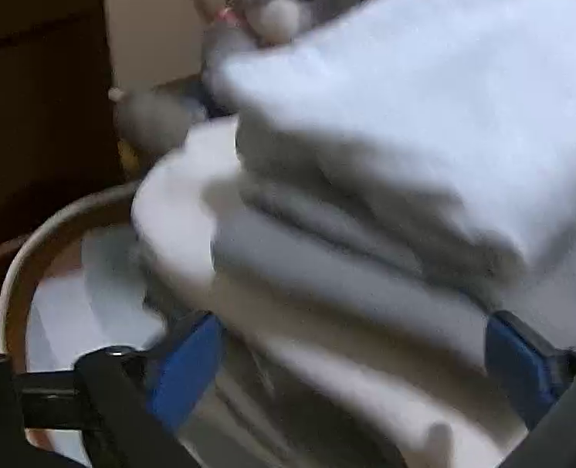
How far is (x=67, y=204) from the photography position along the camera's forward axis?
0.522 meters

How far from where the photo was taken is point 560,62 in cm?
22.9

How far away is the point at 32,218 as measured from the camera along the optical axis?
506 mm

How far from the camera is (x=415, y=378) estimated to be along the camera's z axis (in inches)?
7.99

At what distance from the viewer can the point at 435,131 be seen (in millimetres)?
200

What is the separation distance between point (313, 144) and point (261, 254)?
5.2 centimetres

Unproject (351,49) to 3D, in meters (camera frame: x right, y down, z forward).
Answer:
(0.028, -0.084, 0.255)

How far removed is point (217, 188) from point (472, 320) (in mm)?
161

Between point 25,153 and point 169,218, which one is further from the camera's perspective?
point 25,153

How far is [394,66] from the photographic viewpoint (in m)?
0.238

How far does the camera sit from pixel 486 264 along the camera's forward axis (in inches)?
7.08

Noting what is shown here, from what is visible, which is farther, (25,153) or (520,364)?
(25,153)

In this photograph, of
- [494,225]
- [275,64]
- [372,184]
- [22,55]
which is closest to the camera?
[494,225]

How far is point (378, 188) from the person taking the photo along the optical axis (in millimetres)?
199

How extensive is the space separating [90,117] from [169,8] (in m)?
0.196

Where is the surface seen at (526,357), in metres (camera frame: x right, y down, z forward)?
(0.045, 0.024, 0.102)

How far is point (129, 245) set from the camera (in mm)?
538

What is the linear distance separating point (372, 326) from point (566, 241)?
7.7 centimetres

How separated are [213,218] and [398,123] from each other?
0.400ft

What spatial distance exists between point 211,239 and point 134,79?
0.406 m

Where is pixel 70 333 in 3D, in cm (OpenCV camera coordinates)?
(-19.8, 9.1, 49.4)

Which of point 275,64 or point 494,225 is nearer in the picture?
point 494,225

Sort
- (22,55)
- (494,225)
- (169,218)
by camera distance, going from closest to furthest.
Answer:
(494,225)
(169,218)
(22,55)
